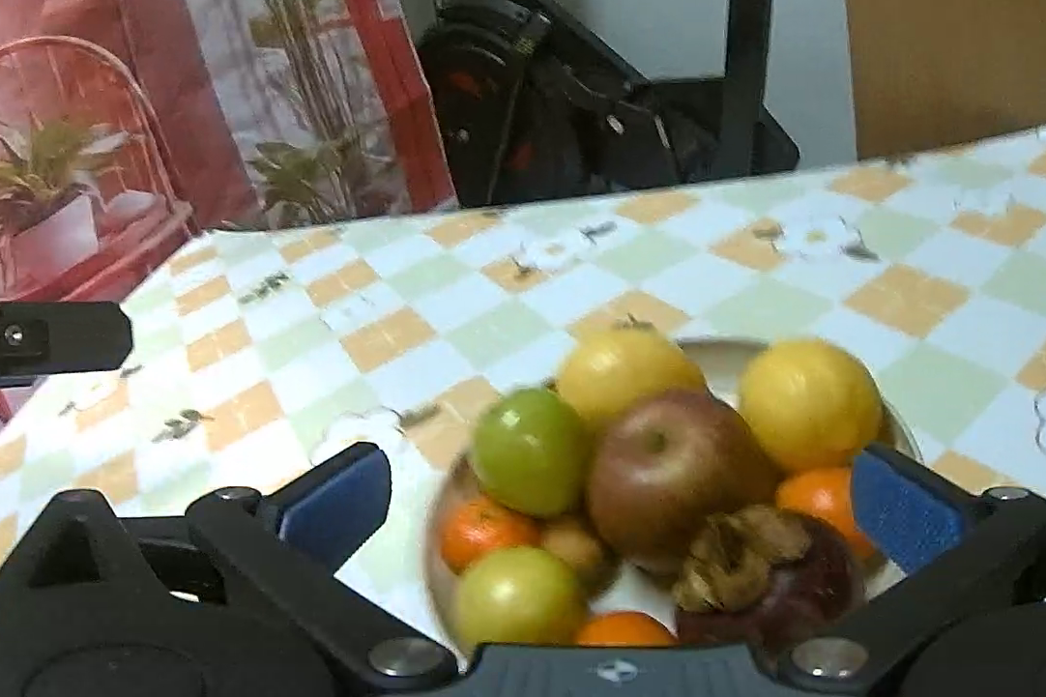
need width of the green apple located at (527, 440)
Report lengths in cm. 4.4 cm
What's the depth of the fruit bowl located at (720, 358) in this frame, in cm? 33.8 cm
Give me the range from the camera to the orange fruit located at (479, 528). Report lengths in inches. 10.2 in
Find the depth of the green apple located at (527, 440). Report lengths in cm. 25.2 cm
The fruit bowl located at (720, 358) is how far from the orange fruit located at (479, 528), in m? 0.140 m
